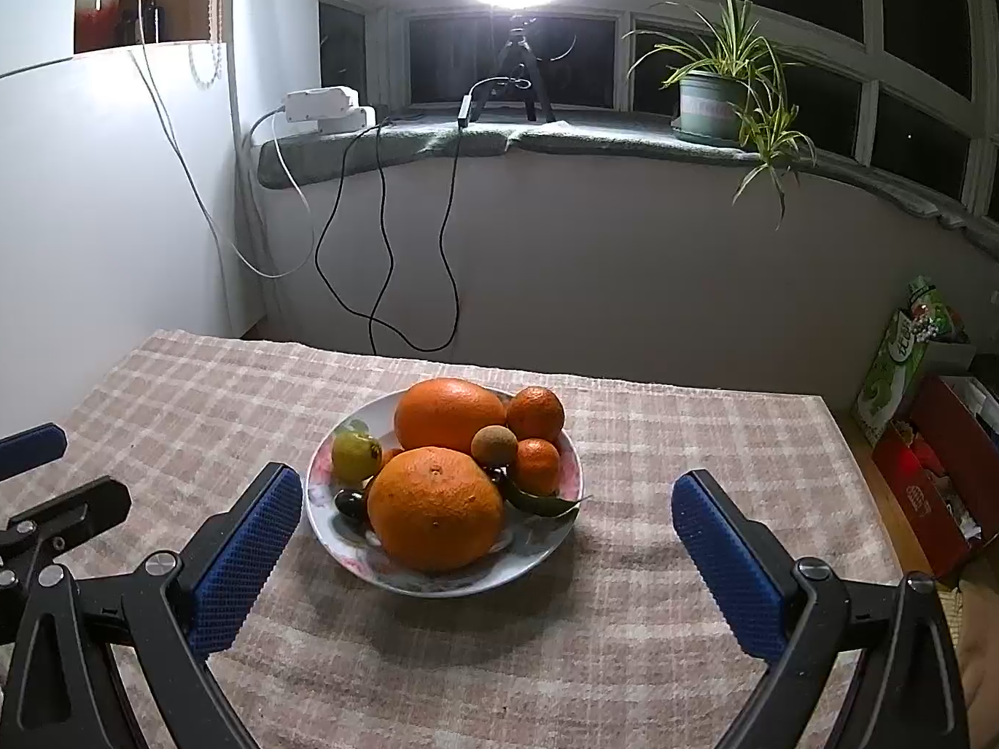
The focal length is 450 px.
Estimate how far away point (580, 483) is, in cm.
26.5
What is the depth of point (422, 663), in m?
0.193
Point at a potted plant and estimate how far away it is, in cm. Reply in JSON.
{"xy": [713, 100], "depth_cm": 52.9}
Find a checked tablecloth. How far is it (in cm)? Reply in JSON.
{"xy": [451, 669], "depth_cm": 19.1}
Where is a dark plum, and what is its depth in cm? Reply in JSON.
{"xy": [350, 502], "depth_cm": 24.5}
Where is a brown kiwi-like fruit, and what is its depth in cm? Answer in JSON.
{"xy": [494, 445], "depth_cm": 25.4}
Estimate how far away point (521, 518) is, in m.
0.272
